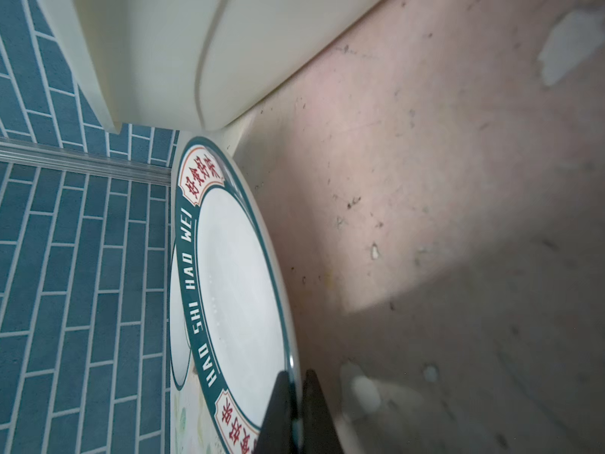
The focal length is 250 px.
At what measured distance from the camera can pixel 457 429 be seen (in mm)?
61

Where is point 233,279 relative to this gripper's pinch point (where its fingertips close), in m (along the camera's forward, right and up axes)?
(0.072, -0.041, 0.022)

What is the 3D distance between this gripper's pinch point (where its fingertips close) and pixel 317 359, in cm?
1.7

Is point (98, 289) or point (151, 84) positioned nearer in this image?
point (151, 84)

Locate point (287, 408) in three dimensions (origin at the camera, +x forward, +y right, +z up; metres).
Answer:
(0.071, -0.004, -0.048)

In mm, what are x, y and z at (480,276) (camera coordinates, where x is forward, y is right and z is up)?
(61, 42, -11)

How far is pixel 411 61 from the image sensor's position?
0.264 ft

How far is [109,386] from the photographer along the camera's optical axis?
0.440m

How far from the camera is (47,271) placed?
46.3 cm

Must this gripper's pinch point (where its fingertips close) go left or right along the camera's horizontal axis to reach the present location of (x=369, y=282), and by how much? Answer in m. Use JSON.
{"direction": "right", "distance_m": 0.027}

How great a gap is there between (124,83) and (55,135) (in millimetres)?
599

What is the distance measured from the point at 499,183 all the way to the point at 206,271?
18.9cm

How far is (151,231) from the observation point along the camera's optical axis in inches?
23.58

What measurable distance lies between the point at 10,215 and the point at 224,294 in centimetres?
58.7

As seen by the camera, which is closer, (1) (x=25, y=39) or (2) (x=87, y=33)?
(2) (x=87, y=33)

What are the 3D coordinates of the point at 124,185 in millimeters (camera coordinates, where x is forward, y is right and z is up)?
(611, -435, 94)

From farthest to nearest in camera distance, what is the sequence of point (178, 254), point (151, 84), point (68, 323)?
1. point (68, 323)
2. point (178, 254)
3. point (151, 84)

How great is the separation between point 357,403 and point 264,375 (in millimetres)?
57

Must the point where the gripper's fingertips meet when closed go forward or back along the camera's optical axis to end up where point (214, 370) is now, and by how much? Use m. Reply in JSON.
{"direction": "forward", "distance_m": 0.091}

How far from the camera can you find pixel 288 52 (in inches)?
4.20

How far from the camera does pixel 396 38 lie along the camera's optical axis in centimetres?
8.5

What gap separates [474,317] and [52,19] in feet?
0.452

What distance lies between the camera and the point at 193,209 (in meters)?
0.188

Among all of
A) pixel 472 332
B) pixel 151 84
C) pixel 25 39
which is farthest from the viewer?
pixel 25 39

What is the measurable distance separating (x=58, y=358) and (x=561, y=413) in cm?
63.0

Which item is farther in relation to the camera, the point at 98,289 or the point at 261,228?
the point at 98,289

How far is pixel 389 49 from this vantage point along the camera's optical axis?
3.44 inches
